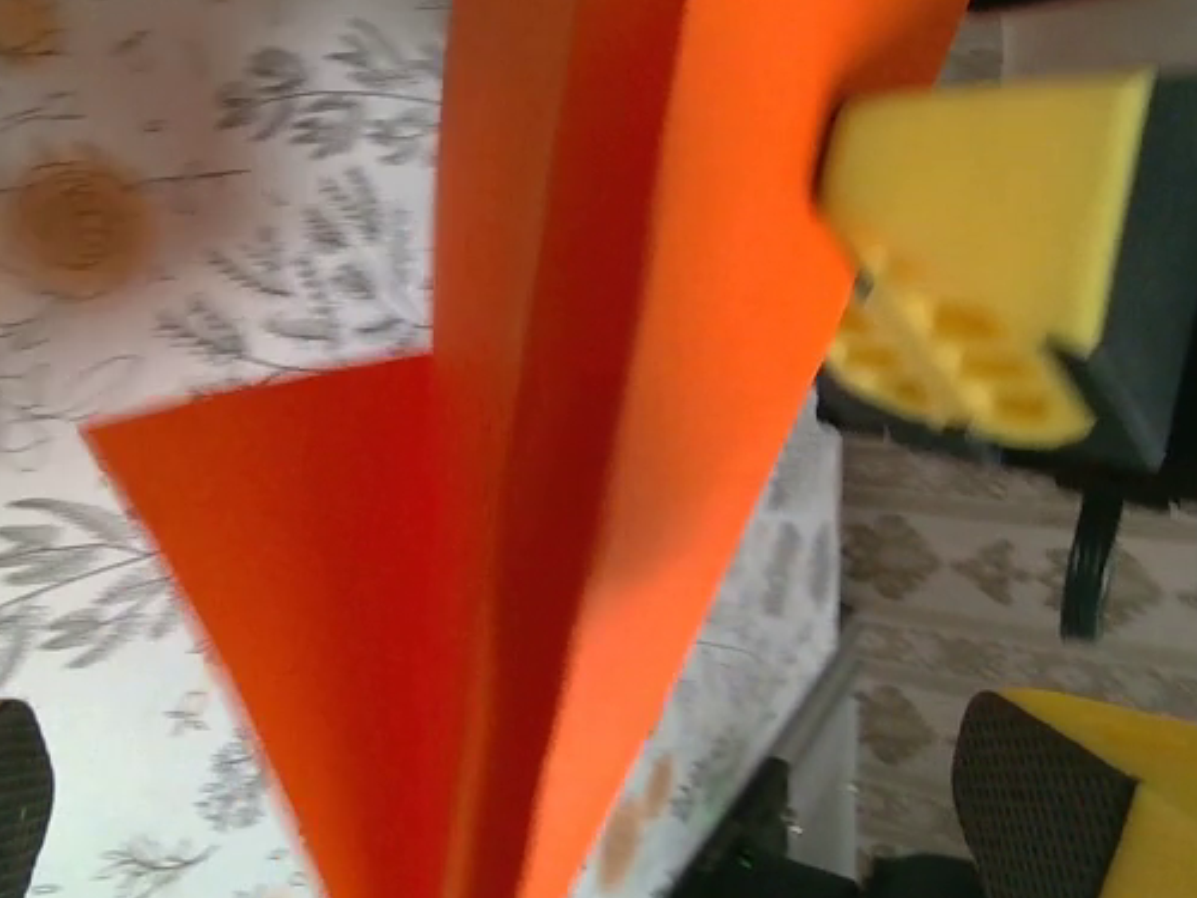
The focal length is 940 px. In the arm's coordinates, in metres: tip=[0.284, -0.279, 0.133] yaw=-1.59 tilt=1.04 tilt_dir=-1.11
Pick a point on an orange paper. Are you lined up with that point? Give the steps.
Orange paper: pixel (484, 563)
Where the gripper would land if lowered straight down: (329, 694)
Offset right in the image ≈ 0.007 m
Offset up in the image ≈ 0.015 m
Image right, in the arm's axes = (cos(yaw), sin(yaw)) = (cos(-1.59), sin(-1.59)) = (-0.019, -1.000)
Image up, in the arm's axes = (-sin(yaw), cos(yaw)) = (1.000, -0.019)
Move = offset right × image right + offset up × image up = 0.007 × (-0.019, -1.000) + 0.015 × (1.000, -0.019) = (0.015, -0.007) m
Target = tip + move = (0.284, -0.279) + (0.015, -0.007) = (0.299, -0.286) m
Distance to move = √(0.015² + (-0.007)²) = 0.017 m
Lined up (within 0.02 m)? 0.017 < 0.02, so yes
